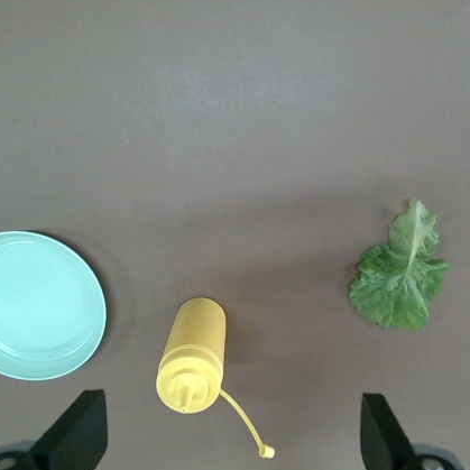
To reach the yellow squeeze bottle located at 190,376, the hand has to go left.
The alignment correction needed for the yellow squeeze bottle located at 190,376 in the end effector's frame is 2.3 inches left and 3.5 inches down.
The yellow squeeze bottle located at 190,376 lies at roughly 15.9 inches from the camera.
